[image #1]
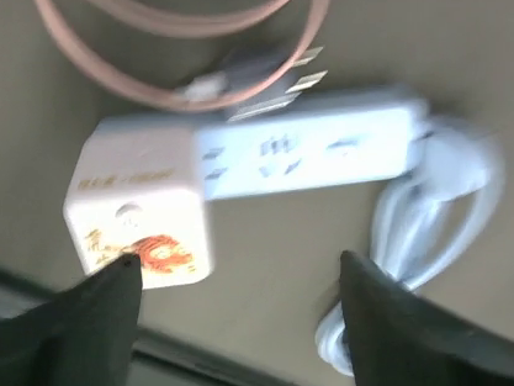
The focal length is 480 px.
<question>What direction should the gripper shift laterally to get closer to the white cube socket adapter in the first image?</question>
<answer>left</answer>
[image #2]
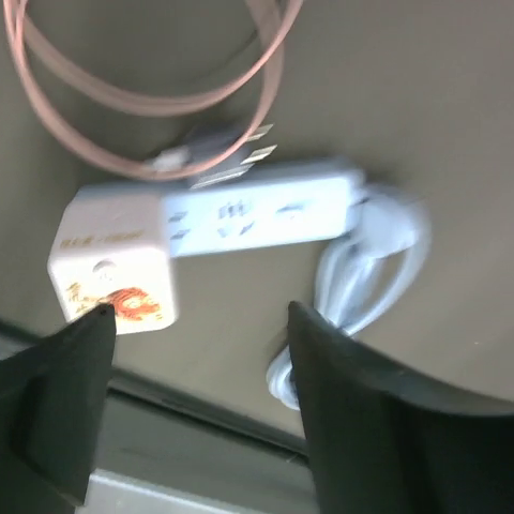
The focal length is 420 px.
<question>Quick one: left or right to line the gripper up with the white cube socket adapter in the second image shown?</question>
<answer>left</answer>
